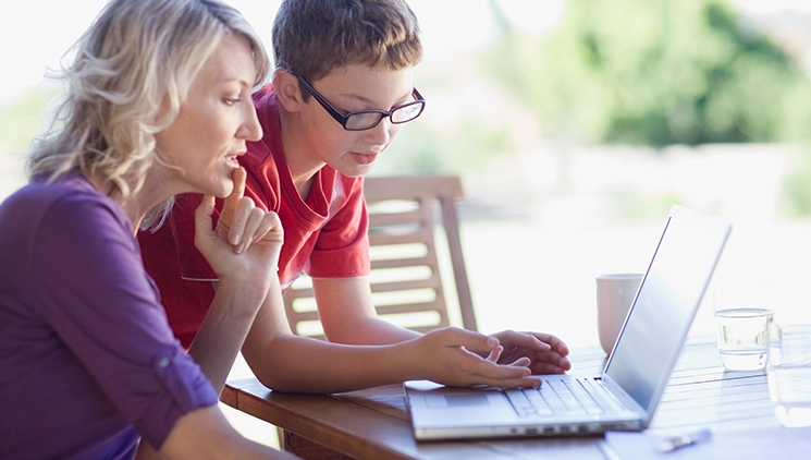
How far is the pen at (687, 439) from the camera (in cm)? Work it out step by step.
Edges: (656, 448), (711, 431)
Actual size across the view ≈ 6.6 cm
Apparent size = √((711 - 656)² + (448 - 431)²) = 58 px
Focal length ≈ 910 px
Depth = focal length × actual size / apparent size = 910 × 6.6 / 58 = 103.6 cm
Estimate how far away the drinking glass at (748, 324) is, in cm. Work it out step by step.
Edges: (744, 278), (744, 371)
Actual size across the view ≈ 14.8 cm
Apparent size = 371 - 278 = 93 px
Depth = focal length × actual size / apparent size = 910 × 14.8 / 93 = 144.8 cm
